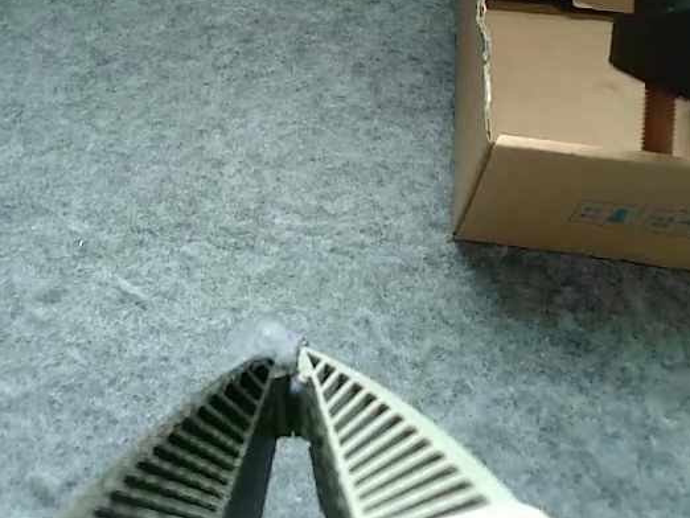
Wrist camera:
Query: How do the spot at pixel (508, 146) and the counter @ (105, 148) compare, which is closer to the camera? Answer in JSON.
Result: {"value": "spot at pixel (508, 146)"}
Query: Tell me which of the spot at pixel (505, 514) and the spot at pixel (550, 83) is more distant from the lens. Answer in JSON.
Result: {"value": "spot at pixel (550, 83)"}
Query: I'm wondering how far the counter @ (105, 148) is from the spot at pixel (272, 383). Answer in centimeters. No need to be exact. Answer in JSON.
Result: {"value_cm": 15}
Query: How do the spot at pixel (140, 403) and the spot at pixel (40, 66) compare, which is closer to the camera? Answer in JSON.
Result: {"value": "spot at pixel (140, 403)"}
